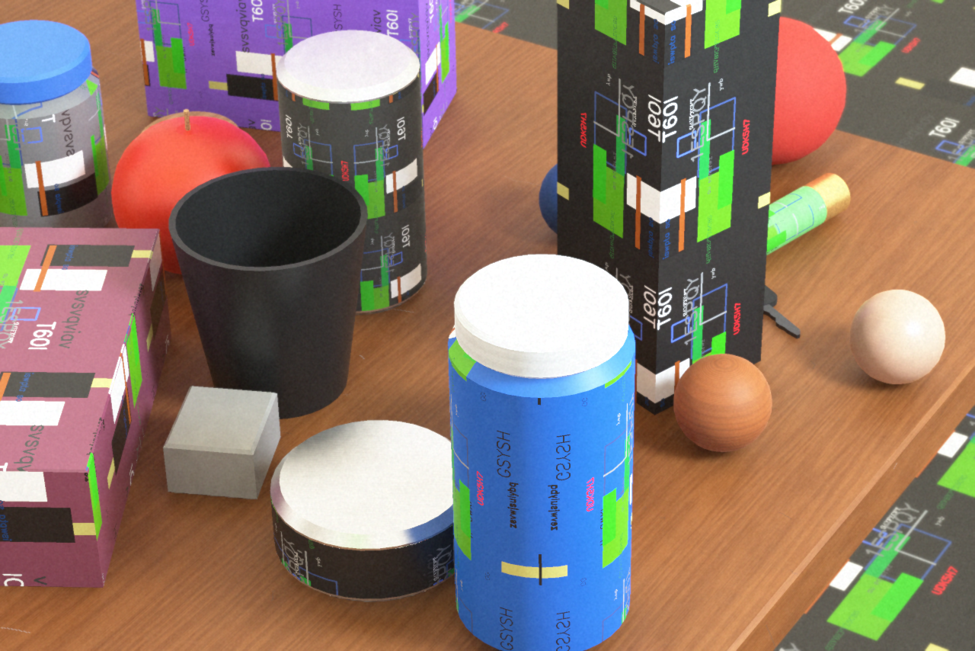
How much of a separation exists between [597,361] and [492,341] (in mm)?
39

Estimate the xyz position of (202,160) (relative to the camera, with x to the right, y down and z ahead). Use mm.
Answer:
(-135, -78, 1157)

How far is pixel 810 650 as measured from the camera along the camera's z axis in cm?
226.9

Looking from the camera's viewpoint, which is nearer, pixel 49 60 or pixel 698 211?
pixel 698 211

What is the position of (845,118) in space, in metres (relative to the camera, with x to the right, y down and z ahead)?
(0.452, -0.261, 3.097)

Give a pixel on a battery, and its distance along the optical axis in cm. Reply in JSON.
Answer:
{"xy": [806, 210], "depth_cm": 120.8}

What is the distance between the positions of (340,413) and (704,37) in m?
0.241

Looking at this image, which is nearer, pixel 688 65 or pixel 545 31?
pixel 688 65

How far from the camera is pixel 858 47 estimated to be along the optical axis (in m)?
3.255

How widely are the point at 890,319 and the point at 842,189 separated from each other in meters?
0.150

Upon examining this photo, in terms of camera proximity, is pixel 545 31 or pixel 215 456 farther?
pixel 545 31

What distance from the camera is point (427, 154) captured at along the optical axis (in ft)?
4.247

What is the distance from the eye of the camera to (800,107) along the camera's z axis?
48.60 inches

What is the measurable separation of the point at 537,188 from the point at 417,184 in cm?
13.0

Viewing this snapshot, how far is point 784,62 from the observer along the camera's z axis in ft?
4.045

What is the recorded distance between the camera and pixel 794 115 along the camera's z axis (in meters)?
1.235

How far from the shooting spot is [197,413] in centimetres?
105.9

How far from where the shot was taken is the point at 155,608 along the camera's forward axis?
99.4 cm
